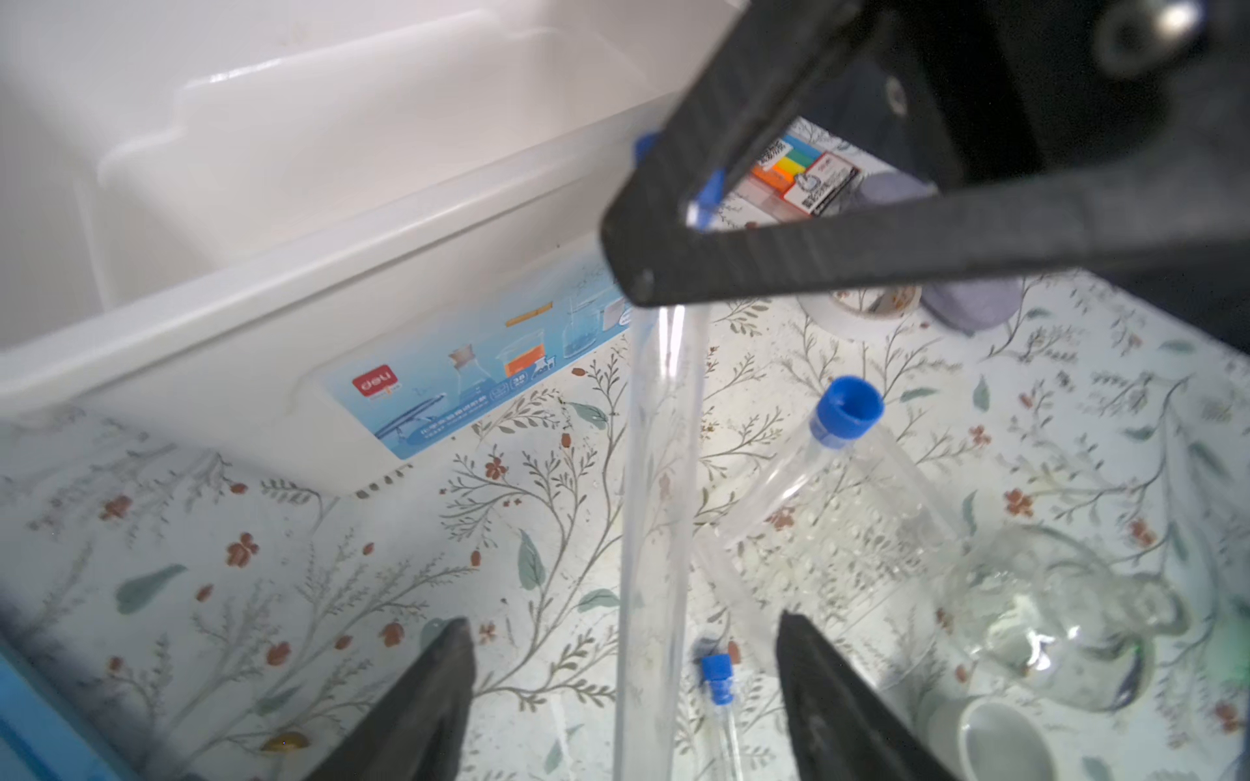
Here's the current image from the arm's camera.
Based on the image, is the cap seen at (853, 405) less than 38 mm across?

Yes

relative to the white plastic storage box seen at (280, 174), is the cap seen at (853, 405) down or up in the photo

down

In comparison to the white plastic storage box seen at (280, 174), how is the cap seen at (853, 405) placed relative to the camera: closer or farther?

closer

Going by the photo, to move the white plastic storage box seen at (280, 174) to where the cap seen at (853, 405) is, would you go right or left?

right

